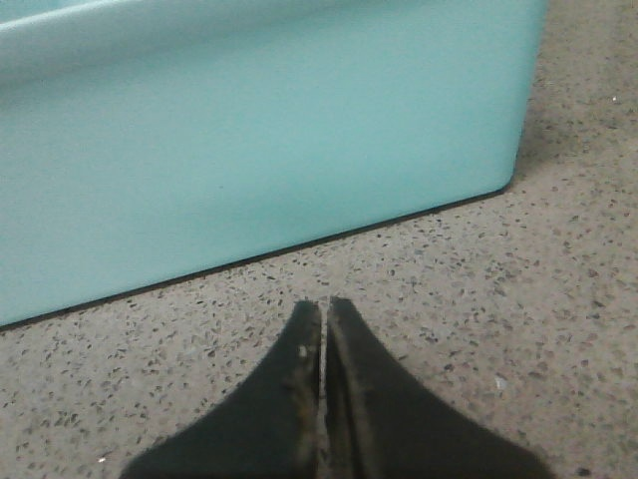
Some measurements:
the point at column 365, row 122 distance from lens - 6 inches.
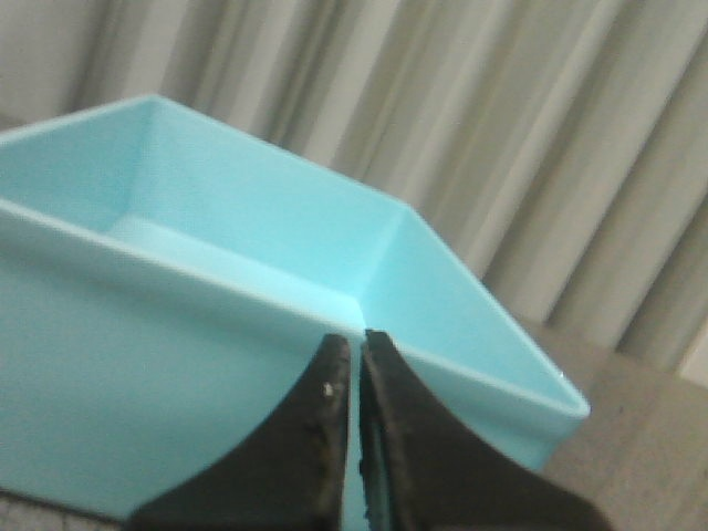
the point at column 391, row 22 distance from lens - 24 inches.
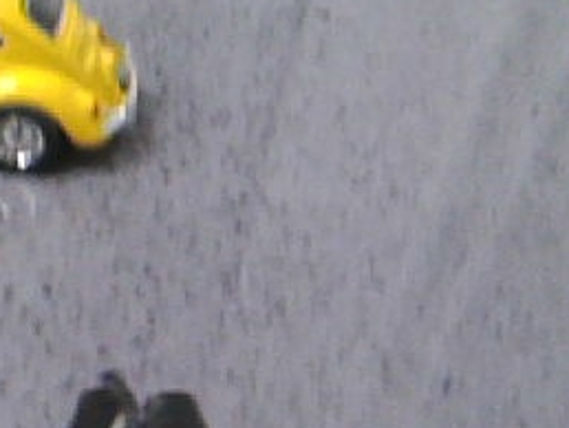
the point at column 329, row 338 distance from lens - 8 inches.
